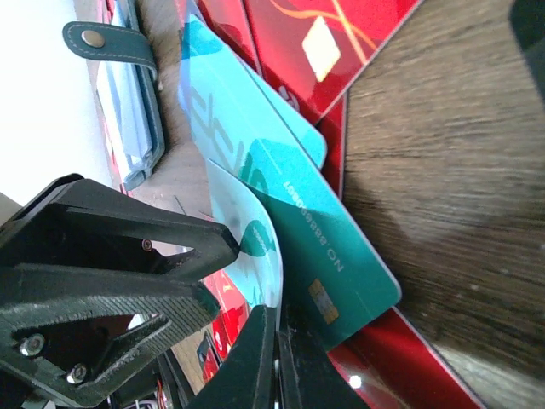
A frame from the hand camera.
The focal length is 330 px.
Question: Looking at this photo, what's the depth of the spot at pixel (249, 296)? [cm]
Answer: Roughly 12.8 cm.

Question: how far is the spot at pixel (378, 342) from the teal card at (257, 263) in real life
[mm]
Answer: 50 mm or so.

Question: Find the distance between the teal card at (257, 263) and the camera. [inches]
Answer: 4.5 in.

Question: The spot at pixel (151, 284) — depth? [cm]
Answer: Looks like 10.2 cm.

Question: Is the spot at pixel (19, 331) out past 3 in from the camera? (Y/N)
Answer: Y

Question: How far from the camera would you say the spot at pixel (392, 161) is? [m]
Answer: It's roughly 0.062 m from the lens.

